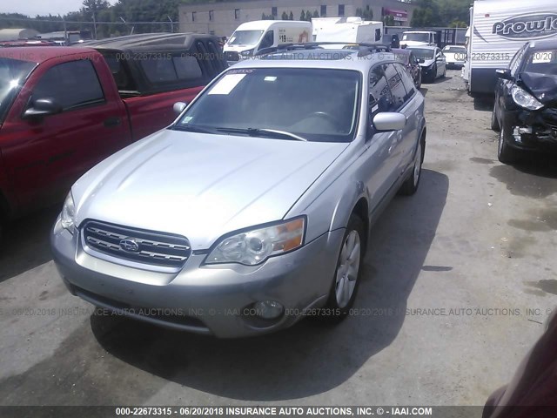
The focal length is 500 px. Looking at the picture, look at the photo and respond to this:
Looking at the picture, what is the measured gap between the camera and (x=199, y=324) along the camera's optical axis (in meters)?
2.65

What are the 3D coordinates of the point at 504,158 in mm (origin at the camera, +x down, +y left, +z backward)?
(-730, -3238, -7145)

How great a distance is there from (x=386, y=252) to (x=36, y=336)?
282 cm

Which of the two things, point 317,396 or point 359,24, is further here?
point 359,24

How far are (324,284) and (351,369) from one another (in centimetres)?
53

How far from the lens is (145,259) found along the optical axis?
2.68 meters

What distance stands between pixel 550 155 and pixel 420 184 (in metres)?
2.23

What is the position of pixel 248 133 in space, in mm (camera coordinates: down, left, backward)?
(-574, 229, -3797)

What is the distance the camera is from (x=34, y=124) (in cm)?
437

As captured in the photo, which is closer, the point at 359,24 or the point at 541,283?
the point at 541,283

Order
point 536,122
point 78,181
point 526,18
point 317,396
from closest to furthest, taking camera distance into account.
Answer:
point 317,396, point 78,181, point 536,122, point 526,18

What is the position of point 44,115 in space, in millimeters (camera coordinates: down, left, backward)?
(-828, 2068, -4410)

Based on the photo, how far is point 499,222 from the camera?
5113 mm

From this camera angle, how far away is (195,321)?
8.73 feet

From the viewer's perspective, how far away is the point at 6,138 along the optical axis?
4.13 meters

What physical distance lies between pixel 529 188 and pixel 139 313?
17.0 feet

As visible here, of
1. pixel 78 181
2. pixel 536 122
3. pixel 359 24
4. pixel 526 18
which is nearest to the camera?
pixel 78 181

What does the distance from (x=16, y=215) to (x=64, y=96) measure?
1.24 m

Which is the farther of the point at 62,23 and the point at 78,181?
the point at 62,23

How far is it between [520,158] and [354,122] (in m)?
4.66

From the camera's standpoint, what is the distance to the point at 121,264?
2.70 m

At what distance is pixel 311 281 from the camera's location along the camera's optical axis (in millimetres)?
2748

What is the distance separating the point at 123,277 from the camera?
2654 millimetres
